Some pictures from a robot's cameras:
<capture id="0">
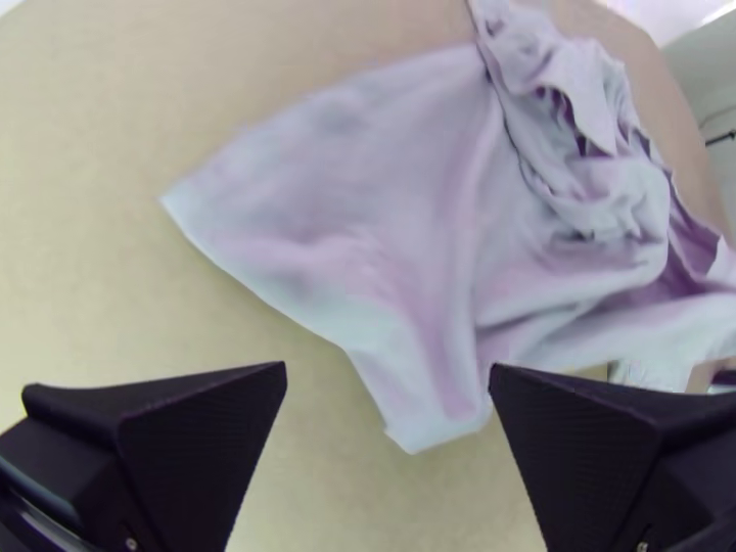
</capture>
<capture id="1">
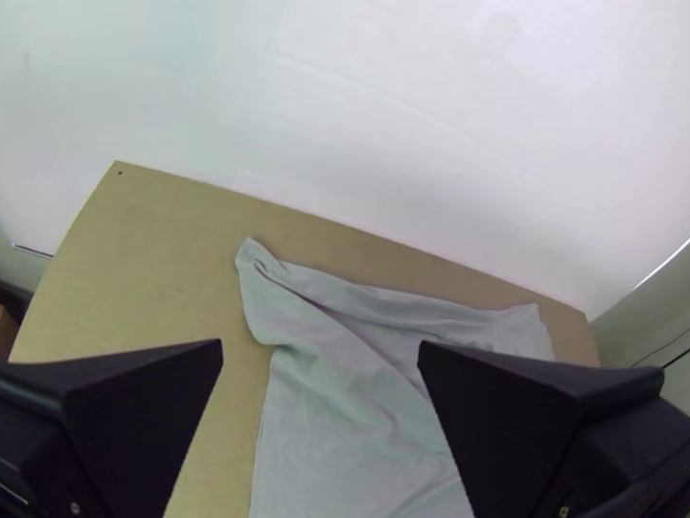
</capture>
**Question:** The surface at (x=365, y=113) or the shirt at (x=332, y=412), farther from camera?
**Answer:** surface at (x=365, y=113)

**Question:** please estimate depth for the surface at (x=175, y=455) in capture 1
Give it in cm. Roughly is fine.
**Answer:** 7

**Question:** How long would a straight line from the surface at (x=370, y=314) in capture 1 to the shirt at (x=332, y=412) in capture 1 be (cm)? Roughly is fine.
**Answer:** 16

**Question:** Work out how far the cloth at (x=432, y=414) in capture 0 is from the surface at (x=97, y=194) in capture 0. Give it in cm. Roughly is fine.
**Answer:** 22

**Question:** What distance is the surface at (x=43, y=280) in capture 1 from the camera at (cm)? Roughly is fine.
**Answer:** 28

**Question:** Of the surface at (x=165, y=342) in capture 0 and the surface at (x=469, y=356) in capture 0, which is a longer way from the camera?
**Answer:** surface at (x=469, y=356) in capture 0

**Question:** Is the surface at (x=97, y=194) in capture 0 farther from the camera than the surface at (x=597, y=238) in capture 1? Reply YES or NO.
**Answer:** NO

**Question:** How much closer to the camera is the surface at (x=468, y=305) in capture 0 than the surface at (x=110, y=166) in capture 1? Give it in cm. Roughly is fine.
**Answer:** 23

